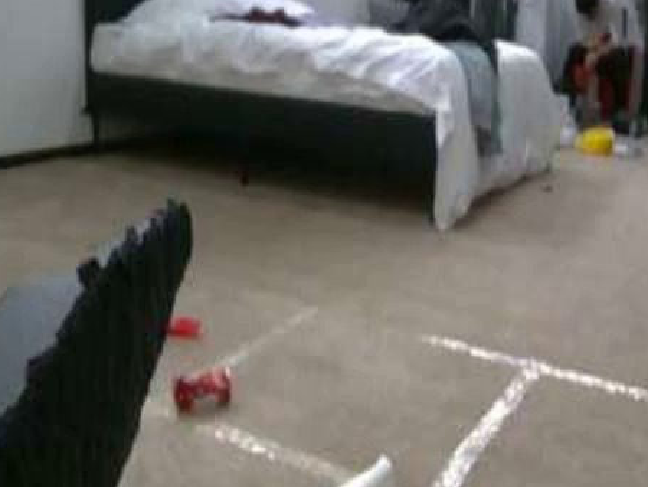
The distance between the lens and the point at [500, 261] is 2.39 m.
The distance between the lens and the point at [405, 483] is 1.24 m.
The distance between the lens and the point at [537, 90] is 3.65 m.
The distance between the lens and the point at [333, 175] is 3.64 m.
